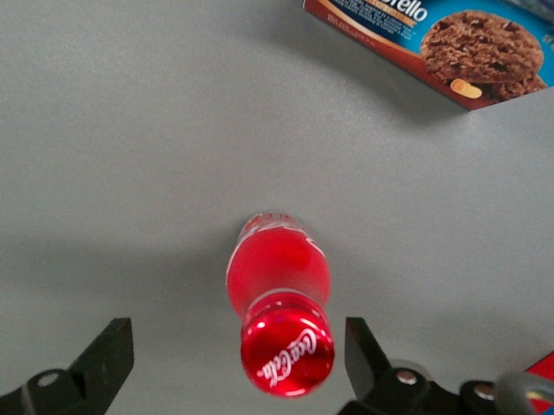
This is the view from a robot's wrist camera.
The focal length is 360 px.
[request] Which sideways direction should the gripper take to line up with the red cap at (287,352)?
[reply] Right.
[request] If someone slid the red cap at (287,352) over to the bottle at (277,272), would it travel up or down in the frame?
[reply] Up.
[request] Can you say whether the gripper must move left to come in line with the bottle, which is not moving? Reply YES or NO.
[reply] NO.
